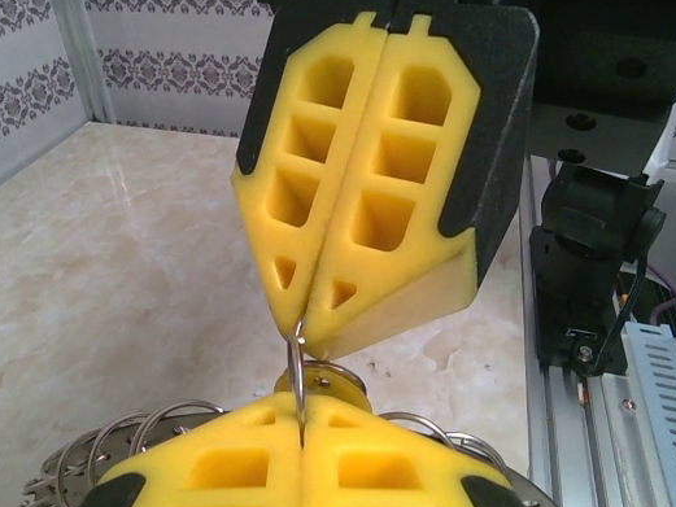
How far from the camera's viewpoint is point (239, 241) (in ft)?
1.948

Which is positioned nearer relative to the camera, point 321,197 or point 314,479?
point 314,479

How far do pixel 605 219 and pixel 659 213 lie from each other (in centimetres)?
4.1

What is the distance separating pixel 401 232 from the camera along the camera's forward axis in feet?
0.323

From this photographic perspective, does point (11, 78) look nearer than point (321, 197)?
No

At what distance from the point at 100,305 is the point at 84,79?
1.796 ft

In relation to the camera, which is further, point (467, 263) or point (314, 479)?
point (467, 263)

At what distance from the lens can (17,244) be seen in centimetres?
58.6

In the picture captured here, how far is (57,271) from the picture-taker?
1.806ft

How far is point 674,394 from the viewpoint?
17.30 inches

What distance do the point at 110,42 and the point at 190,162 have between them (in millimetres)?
295

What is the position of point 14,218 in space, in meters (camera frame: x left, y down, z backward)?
(0.419, -0.045, -0.627)

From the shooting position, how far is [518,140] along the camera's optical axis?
0.303 ft

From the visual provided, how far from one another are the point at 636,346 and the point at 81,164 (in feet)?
2.420

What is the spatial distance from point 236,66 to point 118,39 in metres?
0.218

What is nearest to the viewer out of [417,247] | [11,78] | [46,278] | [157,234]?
[417,247]

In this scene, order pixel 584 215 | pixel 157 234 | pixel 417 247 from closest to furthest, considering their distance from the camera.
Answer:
pixel 417 247
pixel 584 215
pixel 157 234

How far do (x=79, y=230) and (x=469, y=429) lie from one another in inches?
19.53

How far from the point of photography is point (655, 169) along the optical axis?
40.9 centimetres

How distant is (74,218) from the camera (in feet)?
2.060

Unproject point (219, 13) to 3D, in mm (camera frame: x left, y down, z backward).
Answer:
(181, -368, -757)

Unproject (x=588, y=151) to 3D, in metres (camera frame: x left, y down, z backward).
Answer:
(-0.065, -0.027, -0.137)

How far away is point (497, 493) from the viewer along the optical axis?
0.209ft
